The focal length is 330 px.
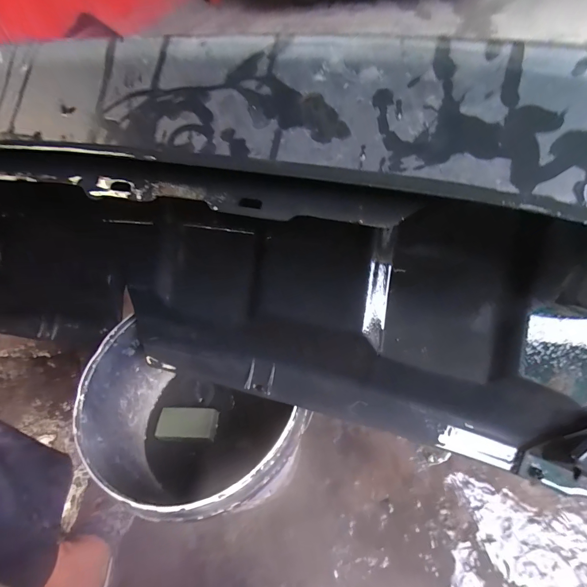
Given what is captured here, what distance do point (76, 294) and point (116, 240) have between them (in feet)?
0.427

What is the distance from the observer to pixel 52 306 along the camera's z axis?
0.509 m

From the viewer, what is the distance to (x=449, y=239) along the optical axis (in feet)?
1.084

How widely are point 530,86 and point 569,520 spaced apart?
788mm

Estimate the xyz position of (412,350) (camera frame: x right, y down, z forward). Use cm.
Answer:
(13.4, 6.4, 37.4)

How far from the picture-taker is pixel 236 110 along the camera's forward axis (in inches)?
8.93

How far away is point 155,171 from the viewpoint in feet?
0.677

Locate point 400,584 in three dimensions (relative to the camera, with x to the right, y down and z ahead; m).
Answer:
(0.187, 0.506, 0.581)

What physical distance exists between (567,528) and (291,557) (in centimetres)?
50.9

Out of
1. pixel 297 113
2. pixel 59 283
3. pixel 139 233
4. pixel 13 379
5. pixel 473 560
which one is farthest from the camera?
pixel 13 379

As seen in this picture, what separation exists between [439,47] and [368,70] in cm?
4.3

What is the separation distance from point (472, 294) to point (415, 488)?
496mm

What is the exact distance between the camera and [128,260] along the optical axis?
1.466ft

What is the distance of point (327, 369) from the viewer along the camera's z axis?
40.6 centimetres

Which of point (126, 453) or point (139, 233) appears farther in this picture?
point (126, 453)

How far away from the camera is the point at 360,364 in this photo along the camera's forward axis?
0.395 meters

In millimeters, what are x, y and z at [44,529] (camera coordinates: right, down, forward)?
(-386, 365, 516)

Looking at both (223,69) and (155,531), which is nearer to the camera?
(223,69)

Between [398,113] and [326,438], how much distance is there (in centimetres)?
66.8

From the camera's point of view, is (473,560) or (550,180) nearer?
(550,180)

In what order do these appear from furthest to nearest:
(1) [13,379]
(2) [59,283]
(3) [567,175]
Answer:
(1) [13,379], (2) [59,283], (3) [567,175]

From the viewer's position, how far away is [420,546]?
0.609 metres

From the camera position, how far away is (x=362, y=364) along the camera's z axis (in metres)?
0.395
